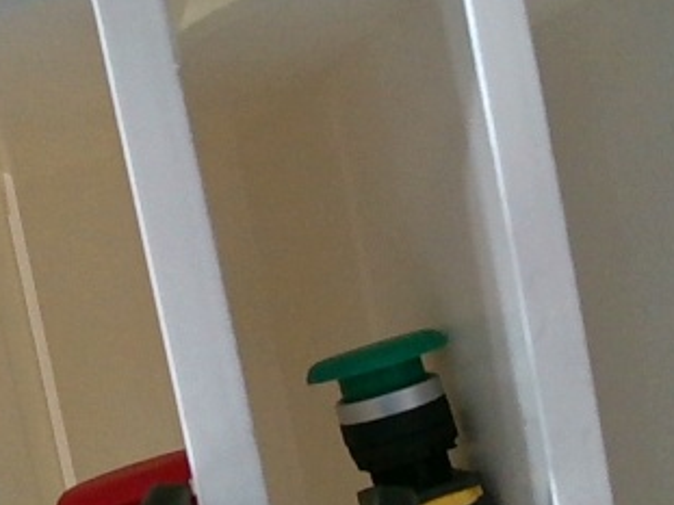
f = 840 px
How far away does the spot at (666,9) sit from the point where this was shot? 202 millimetres
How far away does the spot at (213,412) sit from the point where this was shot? 143 millimetres
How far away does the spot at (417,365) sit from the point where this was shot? 217 millimetres
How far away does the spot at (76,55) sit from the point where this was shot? 187 millimetres
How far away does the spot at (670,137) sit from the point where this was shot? 211 millimetres
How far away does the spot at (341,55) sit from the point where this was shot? 243 millimetres
